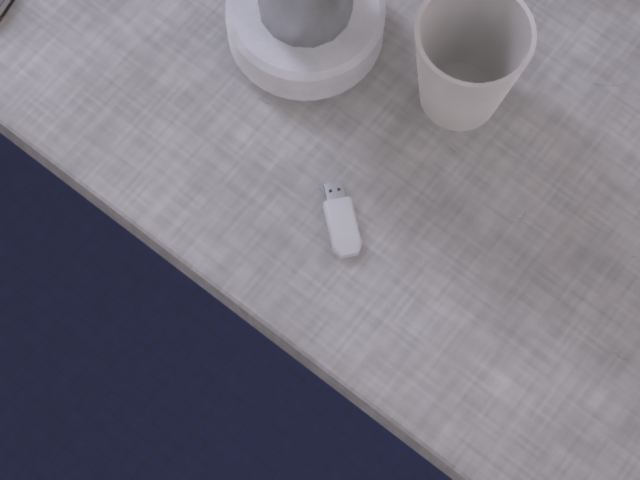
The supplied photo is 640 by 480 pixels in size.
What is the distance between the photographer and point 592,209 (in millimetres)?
748

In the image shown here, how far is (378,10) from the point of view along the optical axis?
0.753 meters

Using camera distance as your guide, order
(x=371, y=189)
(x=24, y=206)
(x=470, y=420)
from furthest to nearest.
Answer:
(x=24, y=206) > (x=371, y=189) > (x=470, y=420)

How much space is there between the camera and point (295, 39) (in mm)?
735

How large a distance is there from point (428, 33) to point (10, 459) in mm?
1059

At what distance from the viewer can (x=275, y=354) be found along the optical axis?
5.351ft

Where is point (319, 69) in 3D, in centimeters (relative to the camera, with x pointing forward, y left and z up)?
(73.9, 0.0, 10.5)

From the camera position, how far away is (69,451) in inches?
62.38

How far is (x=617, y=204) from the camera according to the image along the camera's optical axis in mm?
750

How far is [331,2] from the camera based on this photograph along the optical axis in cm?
70.1

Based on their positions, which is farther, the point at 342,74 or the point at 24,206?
the point at 24,206

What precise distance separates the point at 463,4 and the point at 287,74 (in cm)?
11.5

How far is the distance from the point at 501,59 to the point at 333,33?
0.348 ft

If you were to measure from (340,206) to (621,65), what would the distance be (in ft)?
0.690

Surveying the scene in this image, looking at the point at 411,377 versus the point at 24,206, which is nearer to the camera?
the point at 411,377

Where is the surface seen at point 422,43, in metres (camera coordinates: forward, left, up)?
(0.722, -0.062, 0.118)

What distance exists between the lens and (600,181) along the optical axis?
75.5 cm
